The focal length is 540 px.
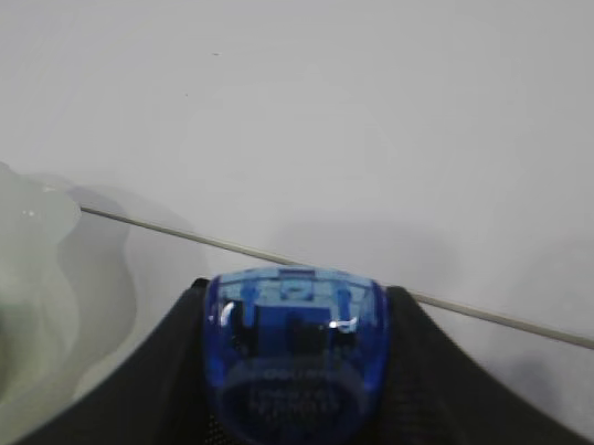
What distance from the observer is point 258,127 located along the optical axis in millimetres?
352

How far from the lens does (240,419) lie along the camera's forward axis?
0.100m

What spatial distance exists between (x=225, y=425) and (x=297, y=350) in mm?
20

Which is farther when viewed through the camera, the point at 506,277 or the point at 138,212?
the point at 138,212

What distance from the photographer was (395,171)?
0.307 m

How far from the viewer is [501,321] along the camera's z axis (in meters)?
0.243

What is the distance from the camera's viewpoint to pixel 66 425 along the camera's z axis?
0.072 meters

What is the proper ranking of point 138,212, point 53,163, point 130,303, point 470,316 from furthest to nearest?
point 53,163
point 138,212
point 130,303
point 470,316

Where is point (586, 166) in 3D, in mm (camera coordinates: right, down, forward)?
(151, -29, 283)

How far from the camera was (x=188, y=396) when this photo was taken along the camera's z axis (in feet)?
0.301

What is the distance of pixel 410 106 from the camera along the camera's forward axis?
337 mm

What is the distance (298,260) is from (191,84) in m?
0.183

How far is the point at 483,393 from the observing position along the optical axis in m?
0.079

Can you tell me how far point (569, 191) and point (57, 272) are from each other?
0.247 meters

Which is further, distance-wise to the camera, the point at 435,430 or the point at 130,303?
the point at 130,303

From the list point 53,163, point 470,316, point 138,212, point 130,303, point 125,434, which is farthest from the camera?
point 53,163

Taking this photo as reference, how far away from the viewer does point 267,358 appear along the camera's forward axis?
9.8 centimetres

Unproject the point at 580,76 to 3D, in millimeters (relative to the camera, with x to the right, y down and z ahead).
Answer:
(170, -88, 323)

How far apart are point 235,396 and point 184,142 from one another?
28.0cm

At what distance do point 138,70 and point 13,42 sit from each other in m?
0.155

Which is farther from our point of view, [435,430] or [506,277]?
[506,277]

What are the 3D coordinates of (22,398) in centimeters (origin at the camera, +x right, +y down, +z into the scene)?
(-11.0, 7.0, 22.5)

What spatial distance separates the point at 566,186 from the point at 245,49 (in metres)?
0.248
